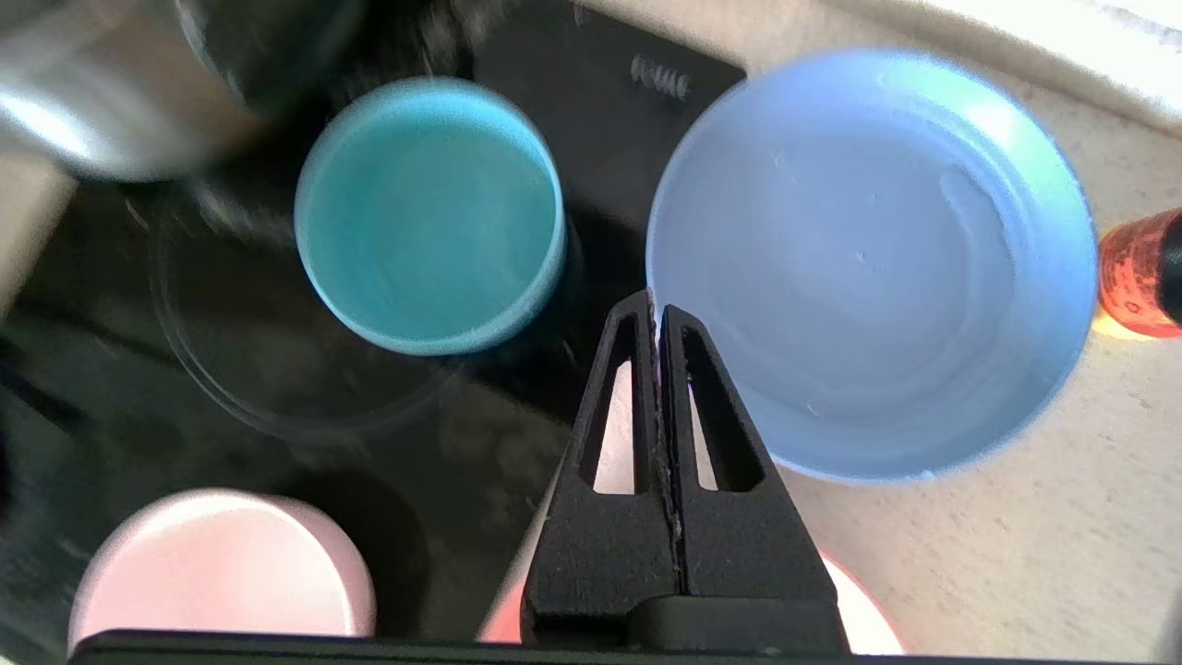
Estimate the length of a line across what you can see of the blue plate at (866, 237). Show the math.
Actual size ~ 19.6 cm
Edge pixels: (749, 82), (1014, 432)
Apparent size = sqrt((1014 - 749)**2 + (432 - 82)**2) = 439 px
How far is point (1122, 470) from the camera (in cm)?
28.0
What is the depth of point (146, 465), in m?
0.308
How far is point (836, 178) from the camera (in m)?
0.302
